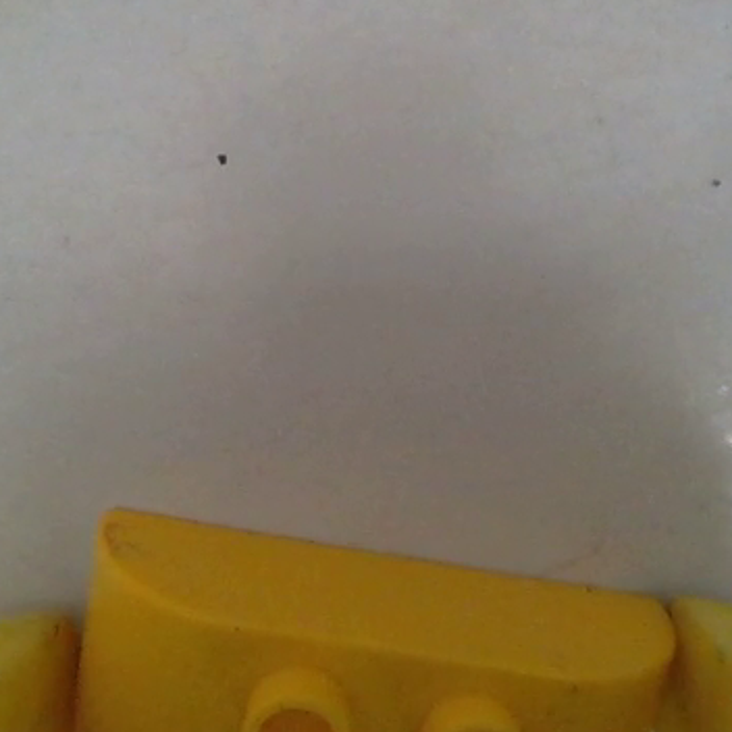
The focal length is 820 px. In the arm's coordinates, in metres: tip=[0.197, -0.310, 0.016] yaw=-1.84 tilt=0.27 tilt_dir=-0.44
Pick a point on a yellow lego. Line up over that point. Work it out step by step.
Yellow lego: pixel (369, 624)
Going straight down, the gripper lands at: (362, 648)
Offset right in the image ~ 0.000 m
Offset up in the image ~ 0.011 m
Image right, in the arm's axes = (cos(yaw), sin(yaw)) = (cos(-1.84), sin(-1.84)) = (-0.266, -0.964)
Image up, in the arm's axes = (-sin(yaw), cos(yaw)) = (0.964, -0.266)
Move = offset right * image right + offset up * image up = 0.000 * (-0.266, -0.964) + 0.011 * (0.964, -0.266) = (0.011, -0.003) m
Goal = tip + move = (0.197, -0.310) + (0.011, -0.003) = (0.208, -0.313) m
Distance to move = sqrt(0.011**2 + (-0.003)**2) = 0.011 m
Lined up already (within 0.02 m)? 0.011 < 0.02, so yes
